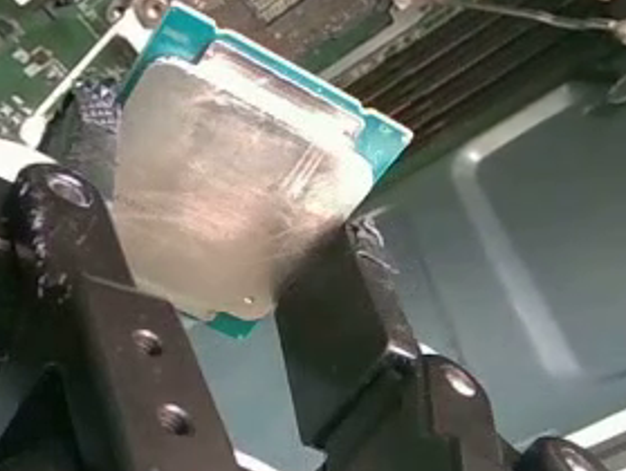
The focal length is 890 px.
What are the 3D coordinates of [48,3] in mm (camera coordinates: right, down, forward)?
(-88, -78, 289)

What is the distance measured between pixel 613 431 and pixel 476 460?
0.139 meters

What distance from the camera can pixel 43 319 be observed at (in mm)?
90

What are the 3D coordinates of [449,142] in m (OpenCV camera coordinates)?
(0.050, -0.035, 0.349)

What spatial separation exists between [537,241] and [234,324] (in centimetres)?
16.3

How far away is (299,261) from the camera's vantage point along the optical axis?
15.5 centimetres

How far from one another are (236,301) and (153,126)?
38mm

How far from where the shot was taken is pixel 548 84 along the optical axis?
342 millimetres

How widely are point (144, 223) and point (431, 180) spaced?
21.4cm

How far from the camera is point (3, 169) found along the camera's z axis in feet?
0.385

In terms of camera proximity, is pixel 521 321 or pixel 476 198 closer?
pixel 521 321

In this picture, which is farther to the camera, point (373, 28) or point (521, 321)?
point (373, 28)

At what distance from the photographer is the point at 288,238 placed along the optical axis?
5.98 inches

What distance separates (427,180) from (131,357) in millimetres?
276

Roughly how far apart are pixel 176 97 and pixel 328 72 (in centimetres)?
19.5

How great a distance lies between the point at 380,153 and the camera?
14.8cm

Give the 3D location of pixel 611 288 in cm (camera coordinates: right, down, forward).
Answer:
(8.4, 1.5, 27.1)

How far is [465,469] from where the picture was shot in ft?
0.325

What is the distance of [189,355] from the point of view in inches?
3.46

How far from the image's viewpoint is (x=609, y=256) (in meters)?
0.280
